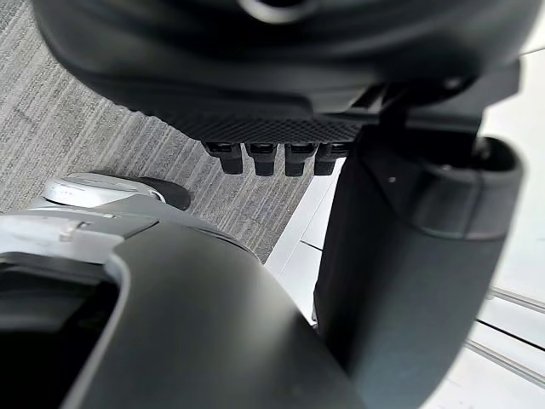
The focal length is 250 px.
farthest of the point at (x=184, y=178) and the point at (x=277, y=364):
The point at (x=184, y=178)
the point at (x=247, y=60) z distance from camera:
4.4cm
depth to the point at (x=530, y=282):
26.0cm
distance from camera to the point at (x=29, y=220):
6.8cm
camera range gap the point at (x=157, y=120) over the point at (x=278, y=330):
46.1cm
